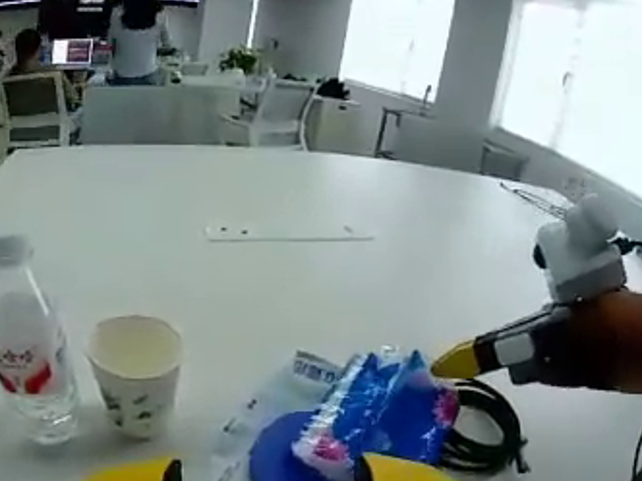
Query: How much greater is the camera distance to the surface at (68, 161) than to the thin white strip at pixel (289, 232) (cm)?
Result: Approx. 15.9 cm.
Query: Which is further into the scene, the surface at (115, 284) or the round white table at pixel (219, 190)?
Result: The round white table at pixel (219, 190).
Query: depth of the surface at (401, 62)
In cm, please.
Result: Approx. 381.2 cm.
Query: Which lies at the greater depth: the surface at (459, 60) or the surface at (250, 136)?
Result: The surface at (459, 60).
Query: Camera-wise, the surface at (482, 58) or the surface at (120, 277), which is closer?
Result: The surface at (120, 277).
